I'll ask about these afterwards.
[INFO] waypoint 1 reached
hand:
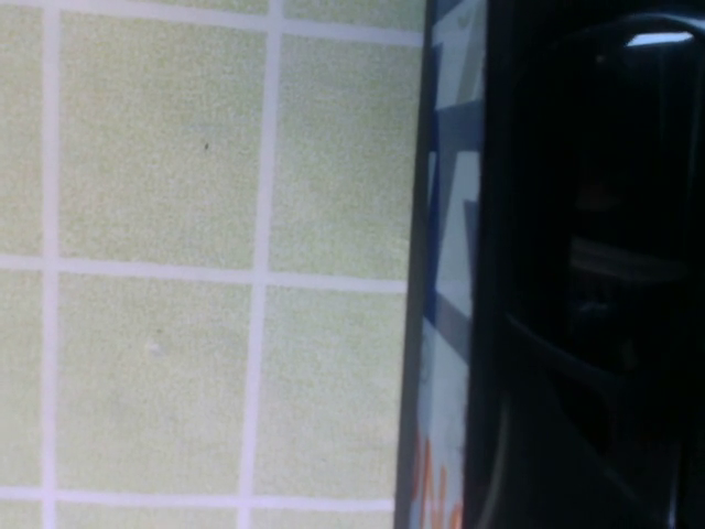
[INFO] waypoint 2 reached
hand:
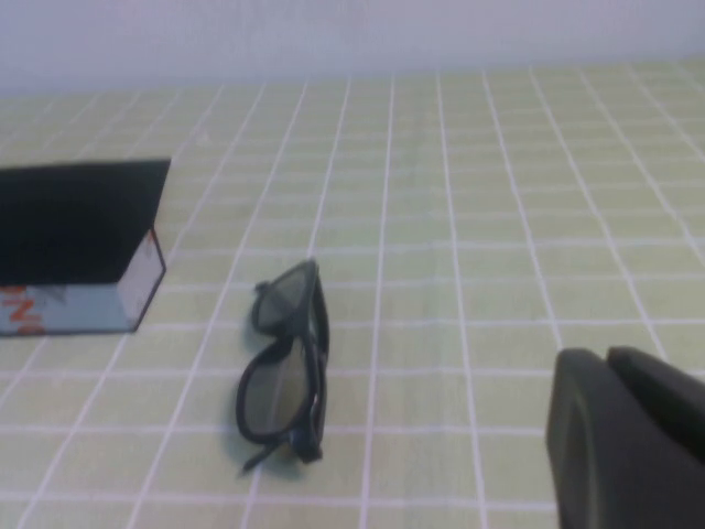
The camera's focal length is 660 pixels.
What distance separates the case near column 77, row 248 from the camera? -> 39.0 centimetres
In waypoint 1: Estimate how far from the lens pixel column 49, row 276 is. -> 12.8 centimetres
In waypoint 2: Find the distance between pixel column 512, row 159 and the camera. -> 54.0 centimetres
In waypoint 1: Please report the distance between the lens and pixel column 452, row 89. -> 11.2 centimetres
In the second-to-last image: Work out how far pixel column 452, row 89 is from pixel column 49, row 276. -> 8.3 centimetres
